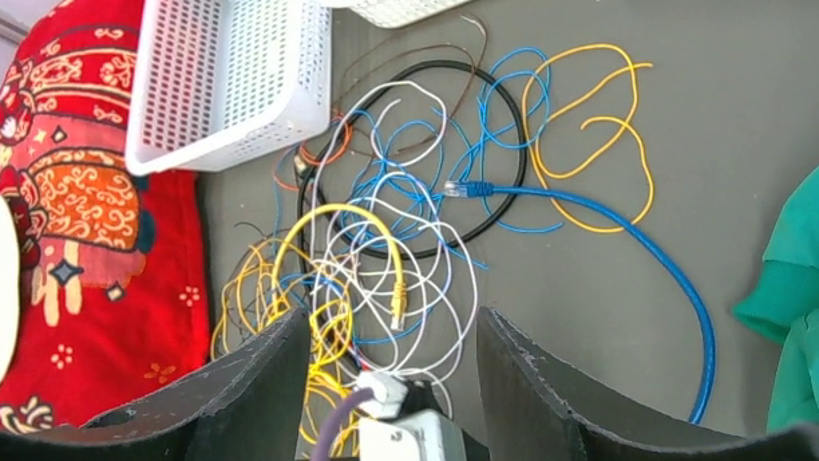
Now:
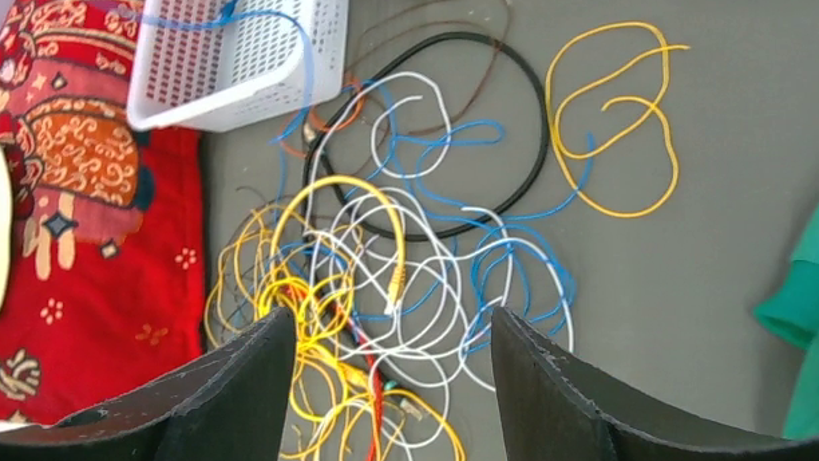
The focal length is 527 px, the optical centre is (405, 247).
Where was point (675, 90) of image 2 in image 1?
[644, 107]
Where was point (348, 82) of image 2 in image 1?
[335, 116]
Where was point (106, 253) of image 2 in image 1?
[112, 297]
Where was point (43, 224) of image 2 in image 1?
[50, 272]
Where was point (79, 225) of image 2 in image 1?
[84, 271]
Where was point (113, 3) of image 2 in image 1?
[107, 56]
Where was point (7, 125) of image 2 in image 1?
[11, 179]
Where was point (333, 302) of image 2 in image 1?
[332, 329]
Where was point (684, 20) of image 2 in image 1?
[647, 40]
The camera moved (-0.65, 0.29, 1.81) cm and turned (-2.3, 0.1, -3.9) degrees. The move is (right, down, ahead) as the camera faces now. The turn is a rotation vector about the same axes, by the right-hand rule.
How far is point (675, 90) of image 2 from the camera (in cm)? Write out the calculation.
Match in image 1: (644, 107)
Lens distortion: small
Corrected for the turn = (644, 107) rotated by (2.3, -0.1, 3.9) degrees = (655, 101)
Shift in x = 655 − 675 = -20 px
Pixels from centre = 655 − 405 = 250 px
Depth = (focal length × move right − pixels from centre × move ahead) / shift = (527 × (-0.65) − 250 × 1.81) / (-20) = (-342.55 − 452.5) / (-20) = -795.05 / (-20) = 39.8 cm
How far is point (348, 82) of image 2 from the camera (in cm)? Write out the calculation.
Match in image 1: (335, 116)
Lens distortion: small
Corrected for the turn = (335, 116) rotated by (2.3, -0.1, 3.9) degrees = (343, 89)
Shift in y = 89 − 82 = 7 px, too small to triangulate
Depth by eye ≈ 56.3 cm
